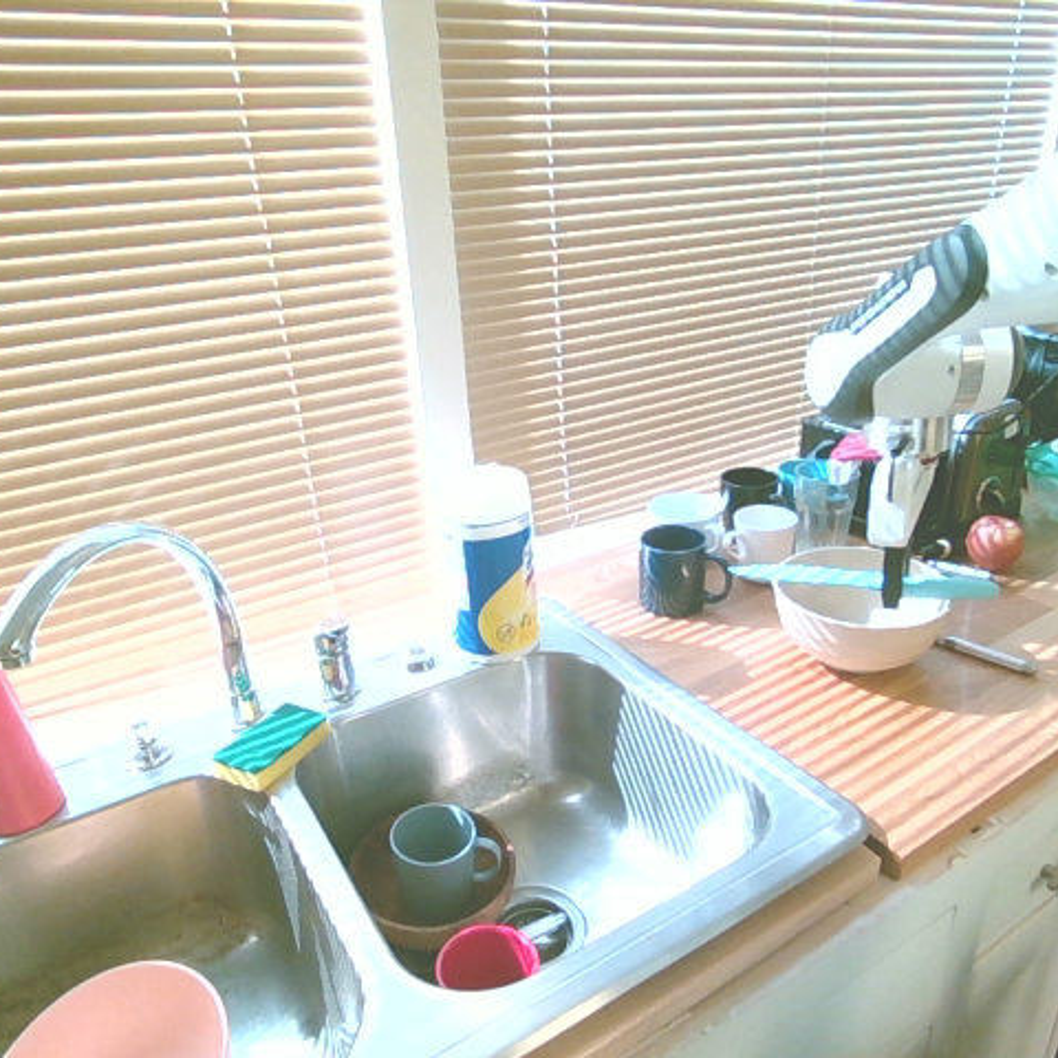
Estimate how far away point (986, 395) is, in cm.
75.1
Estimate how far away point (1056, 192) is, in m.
0.52
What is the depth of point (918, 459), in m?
0.87
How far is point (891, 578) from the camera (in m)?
0.93
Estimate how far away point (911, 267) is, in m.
0.63
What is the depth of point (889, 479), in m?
0.82
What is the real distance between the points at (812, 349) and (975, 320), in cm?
18.5
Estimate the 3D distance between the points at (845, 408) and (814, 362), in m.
0.05
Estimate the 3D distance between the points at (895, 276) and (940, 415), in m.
0.17
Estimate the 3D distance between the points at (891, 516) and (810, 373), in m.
0.17
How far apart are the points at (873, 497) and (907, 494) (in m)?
0.03
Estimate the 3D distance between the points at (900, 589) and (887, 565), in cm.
3.1
